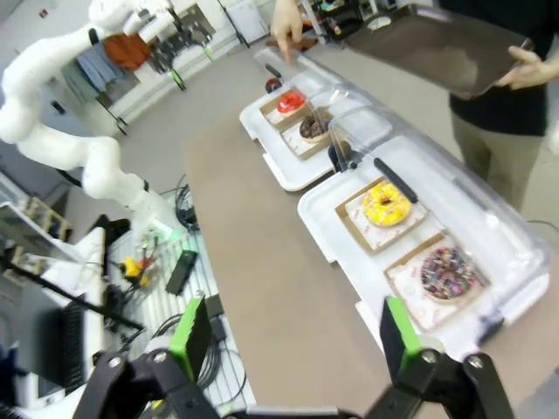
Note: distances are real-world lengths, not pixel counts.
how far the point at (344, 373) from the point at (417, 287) 188 mm.
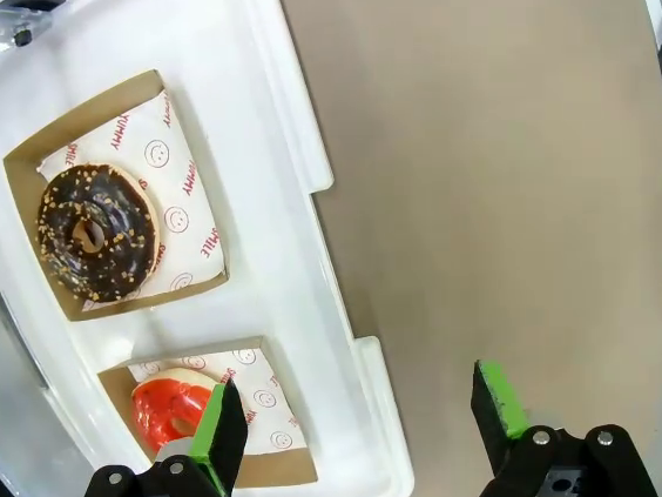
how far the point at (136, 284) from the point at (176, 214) 53 mm.
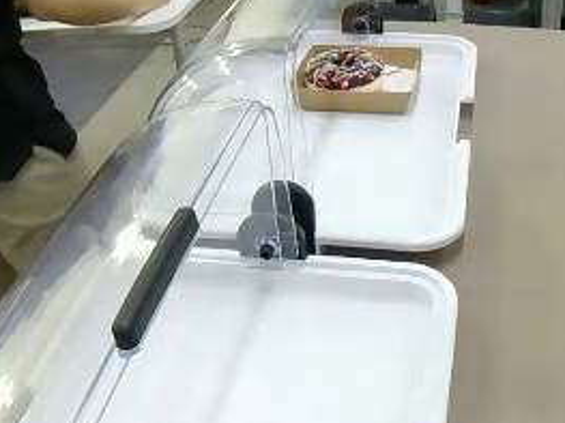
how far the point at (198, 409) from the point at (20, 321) 187 mm.
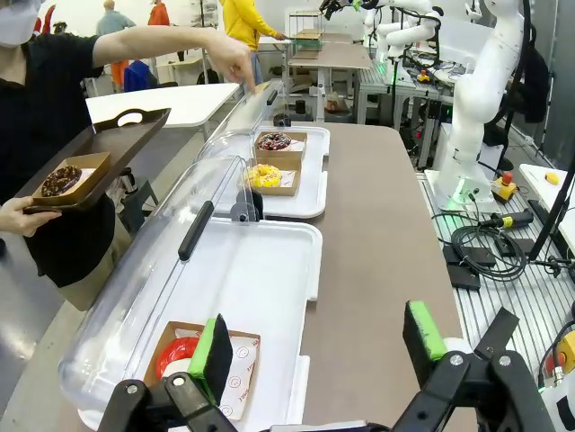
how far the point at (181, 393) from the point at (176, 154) 3083 mm.
